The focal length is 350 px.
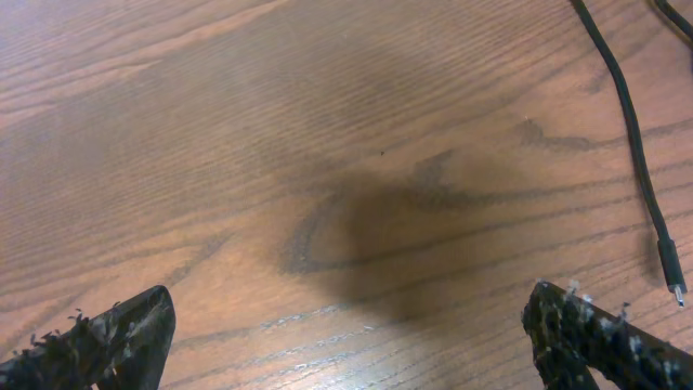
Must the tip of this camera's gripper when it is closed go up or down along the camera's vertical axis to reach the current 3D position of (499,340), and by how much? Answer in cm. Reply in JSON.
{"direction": "down", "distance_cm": 4.5}

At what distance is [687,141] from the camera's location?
0.20 meters

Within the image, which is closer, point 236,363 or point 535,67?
point 236,363

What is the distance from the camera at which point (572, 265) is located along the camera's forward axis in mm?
194

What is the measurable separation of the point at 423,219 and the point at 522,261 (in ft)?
0.20

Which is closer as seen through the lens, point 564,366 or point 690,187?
point 564,366

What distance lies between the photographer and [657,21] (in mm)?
232

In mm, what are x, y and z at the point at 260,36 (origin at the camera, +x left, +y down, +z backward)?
(70, -133, -295)

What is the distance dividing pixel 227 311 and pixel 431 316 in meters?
0.12

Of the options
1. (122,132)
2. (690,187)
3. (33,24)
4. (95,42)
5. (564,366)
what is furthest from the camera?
(33,24)

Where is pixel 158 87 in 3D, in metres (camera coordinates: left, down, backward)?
(0.157, -0.090, -0.297)

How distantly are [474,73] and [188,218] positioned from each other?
0.742ft

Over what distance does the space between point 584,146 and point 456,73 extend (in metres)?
0.10

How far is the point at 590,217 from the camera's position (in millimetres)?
200

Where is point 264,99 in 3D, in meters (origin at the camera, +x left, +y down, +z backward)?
(0.061, -0.073, -0.272)

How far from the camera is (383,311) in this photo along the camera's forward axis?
0.669 feet

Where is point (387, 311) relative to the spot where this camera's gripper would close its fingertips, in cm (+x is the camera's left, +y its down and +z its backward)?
(-2.6, 3.4, -10.9)

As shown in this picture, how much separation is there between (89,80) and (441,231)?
1.094 feet

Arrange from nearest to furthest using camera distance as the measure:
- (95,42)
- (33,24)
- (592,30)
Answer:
(592,30) < (95,42) < (33,24)

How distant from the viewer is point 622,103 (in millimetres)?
217

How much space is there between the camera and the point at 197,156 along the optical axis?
0.27 metres

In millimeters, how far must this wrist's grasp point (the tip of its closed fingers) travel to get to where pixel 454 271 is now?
128

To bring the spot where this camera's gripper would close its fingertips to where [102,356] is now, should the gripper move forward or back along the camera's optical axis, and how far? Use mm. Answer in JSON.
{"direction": "back", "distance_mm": 27}

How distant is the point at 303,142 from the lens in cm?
25.2

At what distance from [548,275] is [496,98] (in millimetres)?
118

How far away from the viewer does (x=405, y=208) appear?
0.728 feet

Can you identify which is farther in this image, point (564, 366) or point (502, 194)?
point (502, 194)
